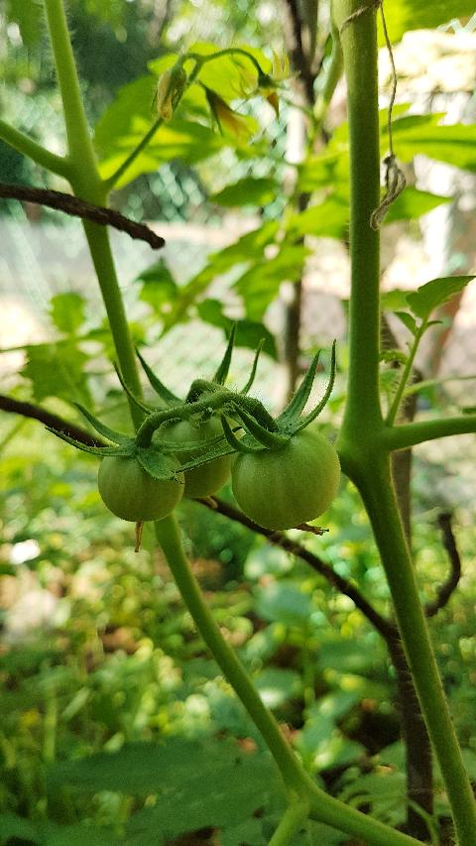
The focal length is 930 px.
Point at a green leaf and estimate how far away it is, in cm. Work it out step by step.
Position in the image: (177, 785)
Opposite edges: (48, 779), (282, 788)
Apparent span = √((282 - 48)² + (788 - 779)²) = 234 px
Physical span ≈ 8.4 cm
Depth = focal length · physical span / apparent span = 930 · 8.4 / 234 = 33.4 cm
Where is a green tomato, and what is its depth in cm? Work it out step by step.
Position in the image: (288, 481)
Opposite edges: (238, 504), (337, 457)
Apparent span = √((337 - 238)² + (504 - 457)²) = 110 px
Physical span ≈ 2.8 cm
Depth = focal length · physical span / apparent span = 930 · 2.8 / 110 = 23.7 cm
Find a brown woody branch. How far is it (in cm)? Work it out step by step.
Position in the image: (310, 560)
Opposite edges: (213, 497), (394, 628)
Apparent span = √((394 - 213)² + (628 - 497)²) = 223 px
Physical span ≈ 8.6 cm
Depth = focal length · physical span / apparent span = 930 · 8.6 / 223 = 35.9 cm
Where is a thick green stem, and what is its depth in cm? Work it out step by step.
Position in the image: (224, 651)
Opposite edges: (157, 524), (297, 787)
Apparent span = √((297 - 157)² + (787 - 524)²) = 298 px
Physical span ≈ 10.3 cm
Depth = focal length · physical span / apparent span = 930 · 10.3 / 298 = 32.1 cm
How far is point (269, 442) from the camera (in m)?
0.239
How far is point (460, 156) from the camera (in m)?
0.352
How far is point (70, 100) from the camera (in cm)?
31.0
